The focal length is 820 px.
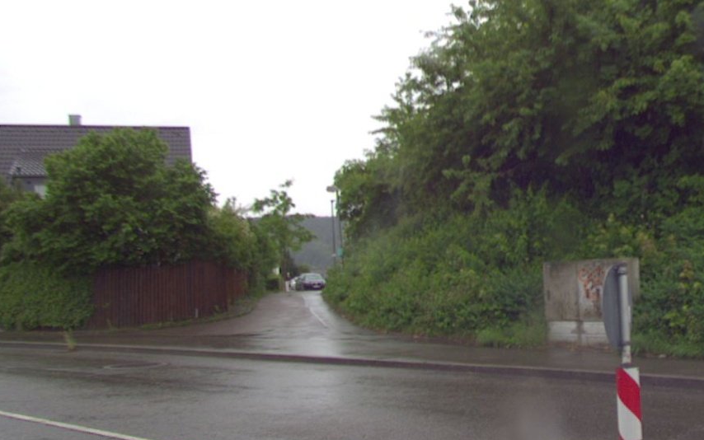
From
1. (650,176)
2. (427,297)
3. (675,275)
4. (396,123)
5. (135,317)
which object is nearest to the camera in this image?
(675,275)

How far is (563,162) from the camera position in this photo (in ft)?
53.0

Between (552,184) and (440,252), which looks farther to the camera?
(440,252)

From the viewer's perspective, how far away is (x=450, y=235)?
20713 mm

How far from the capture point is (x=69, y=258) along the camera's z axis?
940 inches

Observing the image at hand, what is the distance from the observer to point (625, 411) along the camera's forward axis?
545 inches

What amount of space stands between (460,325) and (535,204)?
3032mm

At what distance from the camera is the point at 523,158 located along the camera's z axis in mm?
17175

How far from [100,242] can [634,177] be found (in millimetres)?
14857

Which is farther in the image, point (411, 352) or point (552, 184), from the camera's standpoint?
point (552, 184)

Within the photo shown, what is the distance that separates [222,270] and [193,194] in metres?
2.98

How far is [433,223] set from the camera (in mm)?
23434

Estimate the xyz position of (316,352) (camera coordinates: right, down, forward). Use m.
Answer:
(-0.62, 2.45, 15.96)

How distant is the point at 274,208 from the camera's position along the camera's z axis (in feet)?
161

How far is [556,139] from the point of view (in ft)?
61.6

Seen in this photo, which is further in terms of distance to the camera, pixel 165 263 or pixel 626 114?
pixel 165 263

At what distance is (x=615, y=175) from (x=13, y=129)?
33.8 meters

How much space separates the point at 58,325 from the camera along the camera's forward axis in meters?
24.8

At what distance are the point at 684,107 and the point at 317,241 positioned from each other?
35.4m

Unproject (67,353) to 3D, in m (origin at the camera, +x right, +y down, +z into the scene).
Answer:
(-6.37, 3.01, 20.20)

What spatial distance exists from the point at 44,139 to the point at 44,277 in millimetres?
19676

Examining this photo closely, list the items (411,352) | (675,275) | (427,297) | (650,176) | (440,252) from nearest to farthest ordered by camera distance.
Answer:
(675,275) < (411,352) < (650,176) < (427,297) < (440,252)

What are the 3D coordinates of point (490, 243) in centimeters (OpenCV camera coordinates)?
(306, 49, 1776)
